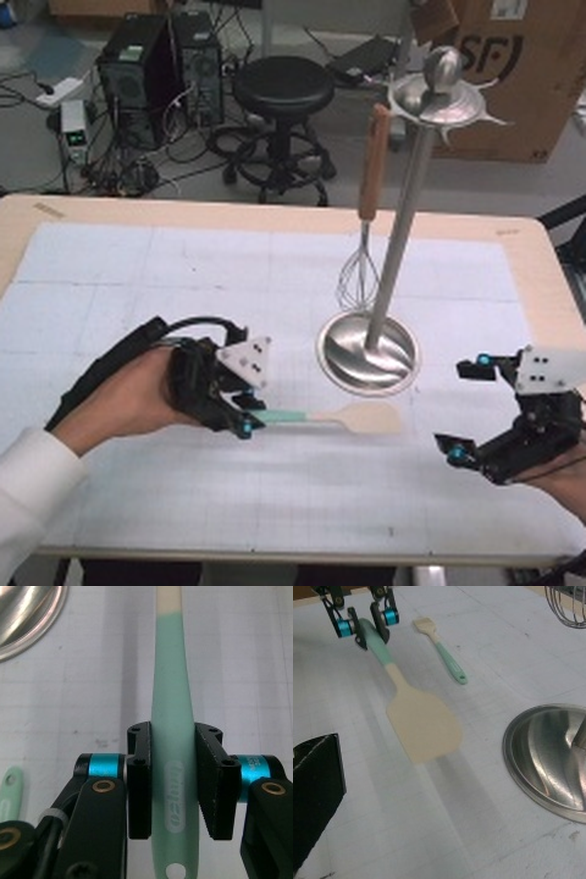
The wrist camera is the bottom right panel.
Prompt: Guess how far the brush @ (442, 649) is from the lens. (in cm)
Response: About 40.2 centimeters

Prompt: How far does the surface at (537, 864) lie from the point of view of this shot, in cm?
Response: About 19.7 centimeters

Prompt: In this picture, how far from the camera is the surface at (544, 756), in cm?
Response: About 25.9 centimeters

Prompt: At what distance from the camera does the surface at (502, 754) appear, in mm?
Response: About 269 millimeters

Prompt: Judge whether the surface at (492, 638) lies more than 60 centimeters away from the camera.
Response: No

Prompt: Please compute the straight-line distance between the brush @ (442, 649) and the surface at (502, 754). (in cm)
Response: About 20.8 centimeters

